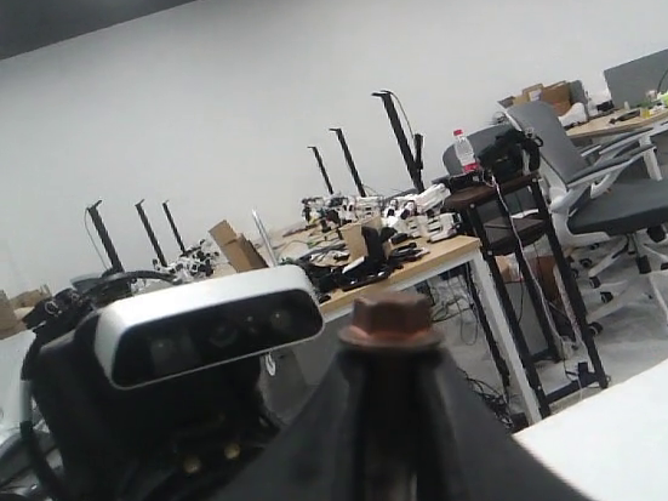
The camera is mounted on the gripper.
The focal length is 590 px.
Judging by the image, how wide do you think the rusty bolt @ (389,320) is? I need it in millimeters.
11 mm
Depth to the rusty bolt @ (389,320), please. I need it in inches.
4.3 in
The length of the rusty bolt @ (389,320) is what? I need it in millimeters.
15 mm
